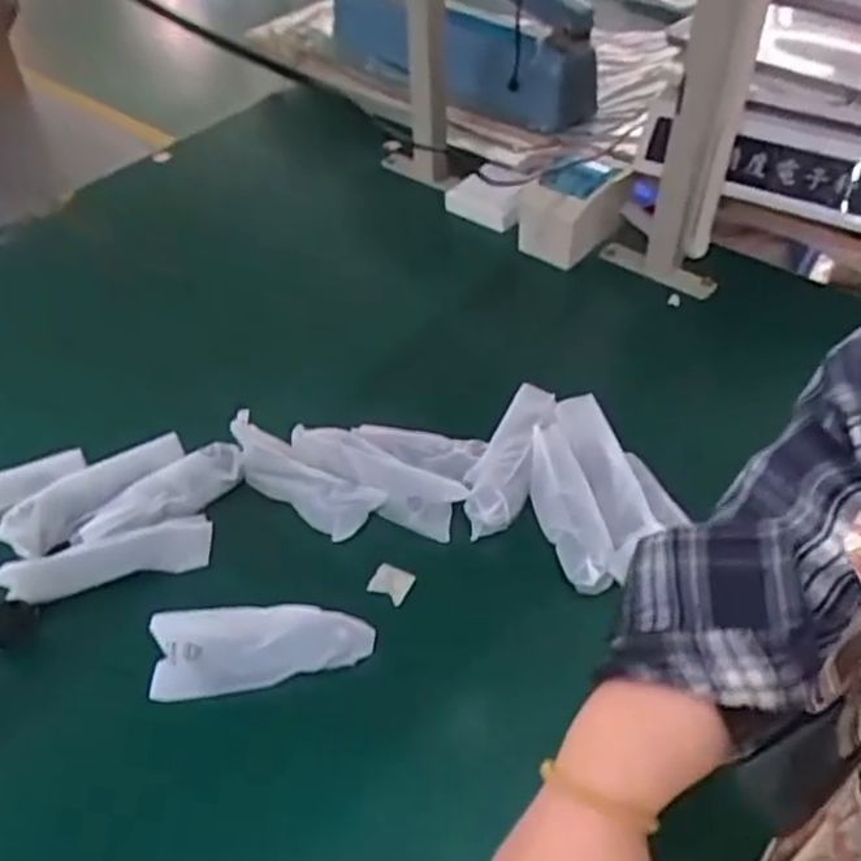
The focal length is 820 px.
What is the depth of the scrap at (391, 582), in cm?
62.2
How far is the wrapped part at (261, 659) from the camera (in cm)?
57.0
